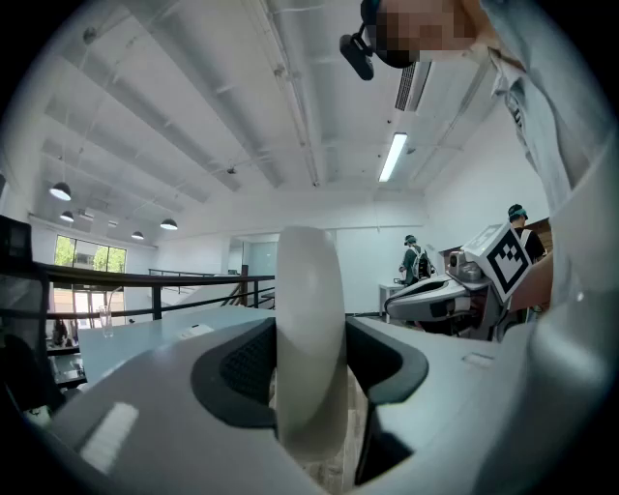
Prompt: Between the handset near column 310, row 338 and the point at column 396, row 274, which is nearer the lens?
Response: handset near column 310, row 338

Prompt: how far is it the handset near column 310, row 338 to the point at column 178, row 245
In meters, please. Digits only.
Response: 6.6

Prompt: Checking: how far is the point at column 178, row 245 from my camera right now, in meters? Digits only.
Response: 4.4

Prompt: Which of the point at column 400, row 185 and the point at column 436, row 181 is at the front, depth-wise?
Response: point at column 436, row 181

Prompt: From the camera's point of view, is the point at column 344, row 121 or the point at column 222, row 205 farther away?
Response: point at column 222, row 205

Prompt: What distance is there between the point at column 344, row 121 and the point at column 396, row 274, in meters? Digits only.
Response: 3.4

